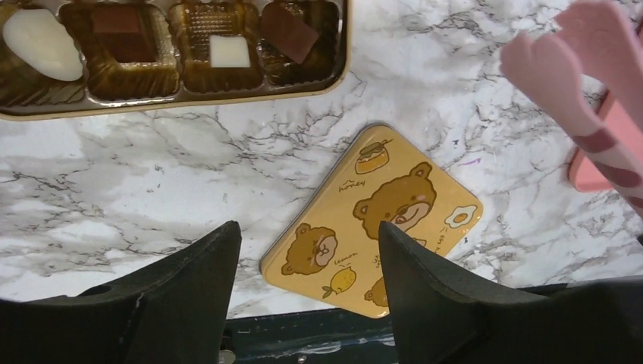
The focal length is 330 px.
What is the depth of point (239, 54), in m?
0.178
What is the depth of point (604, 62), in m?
0.171
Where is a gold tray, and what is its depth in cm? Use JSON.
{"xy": [174, 101], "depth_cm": 16.8}
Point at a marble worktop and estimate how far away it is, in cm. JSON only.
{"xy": [152, 174], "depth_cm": 23.8}
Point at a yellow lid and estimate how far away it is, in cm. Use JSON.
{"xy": [395, 205], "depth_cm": 31.4}
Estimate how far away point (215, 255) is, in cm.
11.1
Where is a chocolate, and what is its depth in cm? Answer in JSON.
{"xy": [122, 34], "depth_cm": 15.8}
